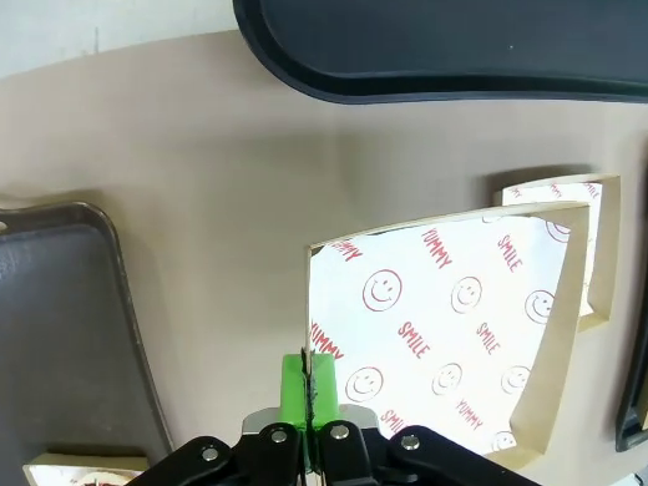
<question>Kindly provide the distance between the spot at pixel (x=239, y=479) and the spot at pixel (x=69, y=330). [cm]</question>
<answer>30 cm</answer>
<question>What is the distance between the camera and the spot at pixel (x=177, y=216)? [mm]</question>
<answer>322 mm</answer>
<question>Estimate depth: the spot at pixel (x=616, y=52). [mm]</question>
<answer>245 mm</answer>
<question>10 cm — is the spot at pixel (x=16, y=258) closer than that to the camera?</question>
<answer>no</answer>
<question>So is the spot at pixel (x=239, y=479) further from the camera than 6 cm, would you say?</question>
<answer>yes</answer>
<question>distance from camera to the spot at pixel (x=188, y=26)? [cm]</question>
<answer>29 cm</answer>
